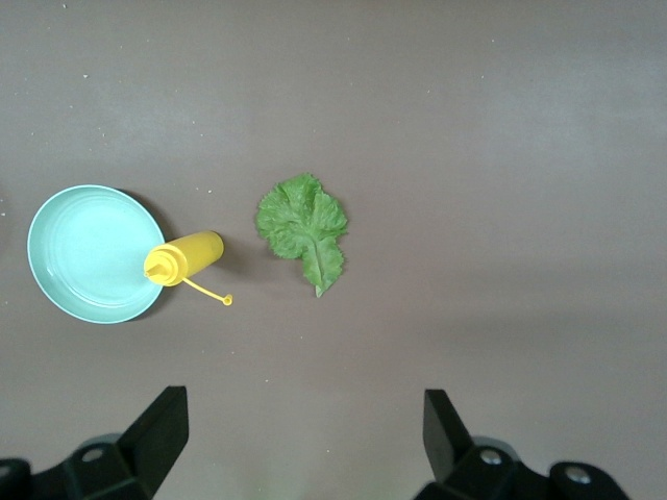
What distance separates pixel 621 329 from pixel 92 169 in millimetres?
794

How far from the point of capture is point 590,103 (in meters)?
0.530

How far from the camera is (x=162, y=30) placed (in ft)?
1.737

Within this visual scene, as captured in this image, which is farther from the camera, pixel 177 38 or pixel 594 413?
pixel 594 413

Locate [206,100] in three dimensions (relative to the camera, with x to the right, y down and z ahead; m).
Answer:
(-0.175, -0.205, 0.543)

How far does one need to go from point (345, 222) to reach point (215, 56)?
281 mm

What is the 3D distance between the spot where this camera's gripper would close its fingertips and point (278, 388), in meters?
0.481

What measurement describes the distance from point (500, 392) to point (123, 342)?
57.6 centimetres

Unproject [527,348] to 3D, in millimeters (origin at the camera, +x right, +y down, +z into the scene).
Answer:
(283, 143, 592)

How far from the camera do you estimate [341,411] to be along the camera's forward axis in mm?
619

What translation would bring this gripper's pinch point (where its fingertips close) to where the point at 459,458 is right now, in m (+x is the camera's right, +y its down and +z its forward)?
(0.045, -0.002, -0.053)

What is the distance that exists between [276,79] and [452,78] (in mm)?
233

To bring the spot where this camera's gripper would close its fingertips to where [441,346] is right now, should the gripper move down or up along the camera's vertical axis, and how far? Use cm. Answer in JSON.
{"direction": "down", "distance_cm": 8.0}

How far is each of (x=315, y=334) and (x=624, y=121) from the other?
51.5 cm

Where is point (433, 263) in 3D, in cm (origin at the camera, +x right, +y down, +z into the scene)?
(13.8, 1.6, 57.4)

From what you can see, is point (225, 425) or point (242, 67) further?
point (225, 425)

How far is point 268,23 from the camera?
1.720ft

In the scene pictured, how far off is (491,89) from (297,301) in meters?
0.394

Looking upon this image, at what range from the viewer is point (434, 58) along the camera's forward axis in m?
0.526

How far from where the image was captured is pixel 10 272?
0.595m

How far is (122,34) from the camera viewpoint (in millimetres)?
532

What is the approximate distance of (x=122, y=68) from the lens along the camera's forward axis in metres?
0.539

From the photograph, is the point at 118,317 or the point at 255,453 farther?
the point at 255,453

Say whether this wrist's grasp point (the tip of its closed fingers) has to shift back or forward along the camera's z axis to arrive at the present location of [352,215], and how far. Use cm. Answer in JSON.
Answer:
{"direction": "forward", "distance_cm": 40.2}

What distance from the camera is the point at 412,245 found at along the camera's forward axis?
570 millimetres
